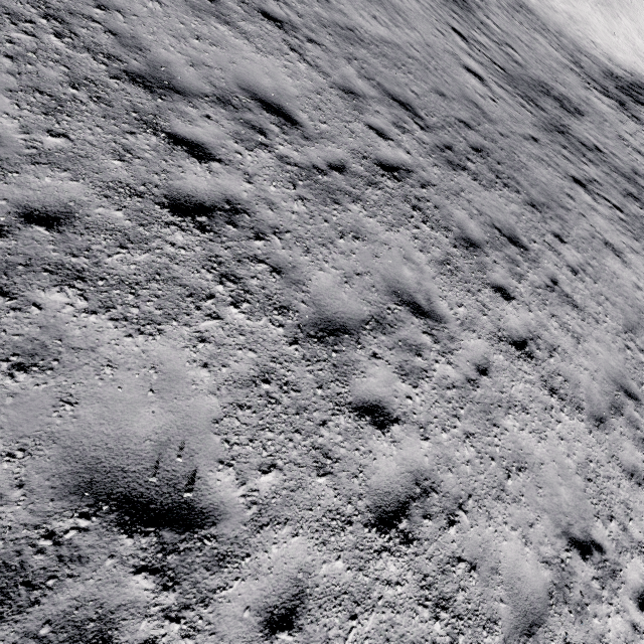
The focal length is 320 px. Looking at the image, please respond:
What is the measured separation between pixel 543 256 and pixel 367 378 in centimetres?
658

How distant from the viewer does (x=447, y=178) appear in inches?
283

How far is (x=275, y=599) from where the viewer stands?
268 cm

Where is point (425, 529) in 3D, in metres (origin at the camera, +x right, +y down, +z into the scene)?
(1.14, 2.29, 3.55)

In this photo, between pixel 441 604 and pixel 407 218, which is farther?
pixel 407 218

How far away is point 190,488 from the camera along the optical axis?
2662mm

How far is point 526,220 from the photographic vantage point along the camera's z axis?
26.9 feet

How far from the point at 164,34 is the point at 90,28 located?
1.06 meters

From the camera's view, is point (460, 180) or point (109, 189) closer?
point (109, 189)

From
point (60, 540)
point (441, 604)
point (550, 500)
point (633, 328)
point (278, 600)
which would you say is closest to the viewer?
point (60, 540)

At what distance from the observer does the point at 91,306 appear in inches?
114

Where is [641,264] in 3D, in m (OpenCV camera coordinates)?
(10.78, -1.95, 10.87)

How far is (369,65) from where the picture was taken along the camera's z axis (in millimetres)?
7949

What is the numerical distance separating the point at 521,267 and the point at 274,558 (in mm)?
7206

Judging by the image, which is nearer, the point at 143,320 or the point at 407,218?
the point at 143,320

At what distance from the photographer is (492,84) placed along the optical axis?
12.3 meters

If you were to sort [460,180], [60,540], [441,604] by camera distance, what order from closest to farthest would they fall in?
[60,540] < [441,604] < [460,180]

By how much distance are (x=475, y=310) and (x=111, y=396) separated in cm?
539

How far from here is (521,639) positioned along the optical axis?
3625 millimetres

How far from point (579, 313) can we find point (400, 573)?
7.16 meters

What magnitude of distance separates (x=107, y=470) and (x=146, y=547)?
0.65m

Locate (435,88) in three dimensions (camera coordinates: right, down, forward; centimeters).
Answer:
(328, -679, 934)

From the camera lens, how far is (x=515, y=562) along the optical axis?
396cm
